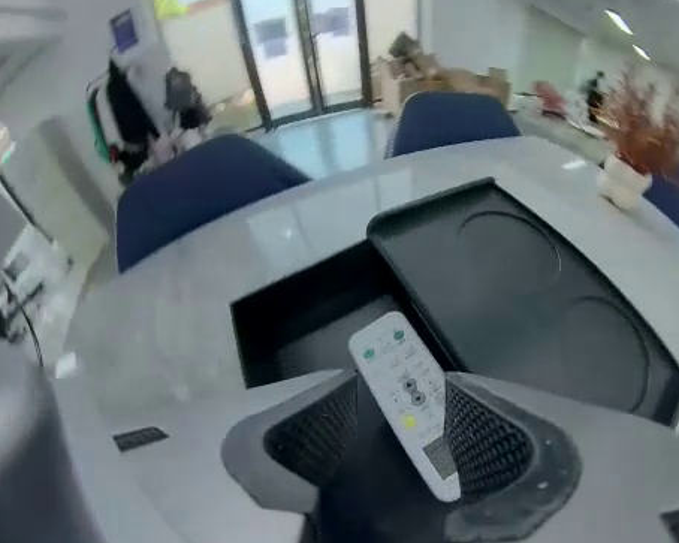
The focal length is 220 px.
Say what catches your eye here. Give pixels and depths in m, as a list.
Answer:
- remote control (397,364): 0.150 m

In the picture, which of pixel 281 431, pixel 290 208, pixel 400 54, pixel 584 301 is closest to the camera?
pixel 281 431

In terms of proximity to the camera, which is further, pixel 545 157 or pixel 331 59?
pixel 331 59

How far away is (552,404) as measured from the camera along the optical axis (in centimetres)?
4.9

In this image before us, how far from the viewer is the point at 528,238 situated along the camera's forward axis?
0.15 meters

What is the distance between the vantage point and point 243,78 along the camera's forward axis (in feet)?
8.18

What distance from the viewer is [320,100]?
9.885 feet

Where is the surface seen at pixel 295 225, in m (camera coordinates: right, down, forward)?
(-0.061, -0.062, 0.310)

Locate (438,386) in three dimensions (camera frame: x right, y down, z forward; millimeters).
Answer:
(64, 79, 133)

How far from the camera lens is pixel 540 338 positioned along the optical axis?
0.335ft

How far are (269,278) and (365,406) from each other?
6.60 inches

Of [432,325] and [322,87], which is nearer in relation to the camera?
[432,325]

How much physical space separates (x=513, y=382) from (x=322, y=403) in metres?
0.10

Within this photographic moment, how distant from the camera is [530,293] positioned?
120mm

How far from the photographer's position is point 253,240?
1.005 ft

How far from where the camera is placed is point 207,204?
0.39 m

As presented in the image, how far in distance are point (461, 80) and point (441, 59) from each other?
55.6 centimetres

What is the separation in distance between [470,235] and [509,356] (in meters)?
0.10
